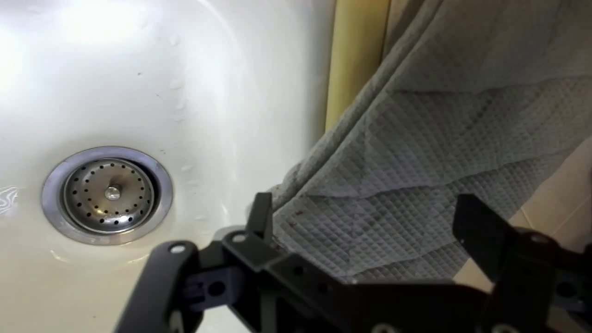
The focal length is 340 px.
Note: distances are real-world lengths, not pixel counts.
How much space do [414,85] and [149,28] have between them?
0.223 metres

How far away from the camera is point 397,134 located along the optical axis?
0.497 ft

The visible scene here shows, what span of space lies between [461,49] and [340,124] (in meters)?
0.059

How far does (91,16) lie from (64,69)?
1.91 inches

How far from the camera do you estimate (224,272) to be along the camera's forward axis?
0.368 ft

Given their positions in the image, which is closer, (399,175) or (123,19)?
(399,175)

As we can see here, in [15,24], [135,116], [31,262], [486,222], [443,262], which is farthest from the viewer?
[31,262]

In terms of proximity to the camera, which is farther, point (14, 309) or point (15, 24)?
point (14, 309)

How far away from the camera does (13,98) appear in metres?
0.266

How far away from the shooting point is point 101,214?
351 mm

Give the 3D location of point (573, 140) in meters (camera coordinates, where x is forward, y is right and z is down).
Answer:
(0.200, 0.161, -0.016)

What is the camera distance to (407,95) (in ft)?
0.481

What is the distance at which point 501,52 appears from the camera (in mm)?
150

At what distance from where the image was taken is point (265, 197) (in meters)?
0.147

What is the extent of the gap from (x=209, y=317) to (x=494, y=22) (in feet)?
1.358

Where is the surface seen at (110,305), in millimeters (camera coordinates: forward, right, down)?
(379, -210, 154)

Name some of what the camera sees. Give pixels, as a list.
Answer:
- sink (263, 97)

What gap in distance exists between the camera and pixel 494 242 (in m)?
0.129
